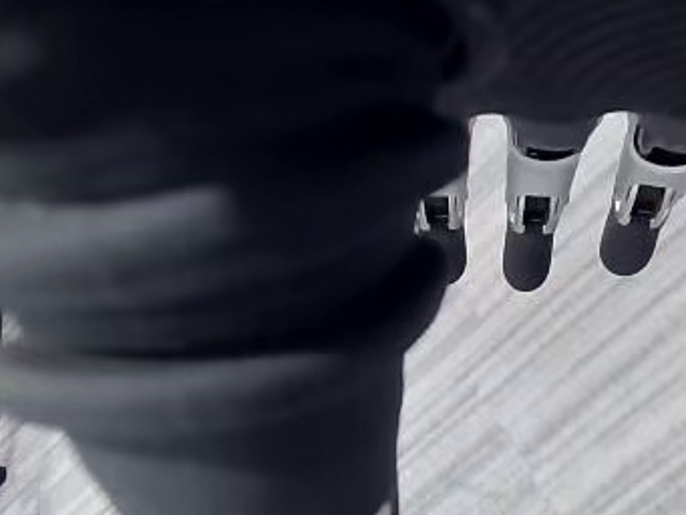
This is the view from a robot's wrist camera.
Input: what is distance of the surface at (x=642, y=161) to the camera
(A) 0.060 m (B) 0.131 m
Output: B
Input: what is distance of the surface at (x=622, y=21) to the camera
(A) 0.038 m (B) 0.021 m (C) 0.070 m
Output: C
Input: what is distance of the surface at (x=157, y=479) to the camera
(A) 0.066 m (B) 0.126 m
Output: A
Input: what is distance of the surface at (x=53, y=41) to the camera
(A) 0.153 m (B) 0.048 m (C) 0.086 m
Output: B
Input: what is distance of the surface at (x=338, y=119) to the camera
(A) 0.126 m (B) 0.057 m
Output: B
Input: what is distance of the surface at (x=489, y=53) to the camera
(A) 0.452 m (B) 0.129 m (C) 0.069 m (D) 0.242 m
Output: C
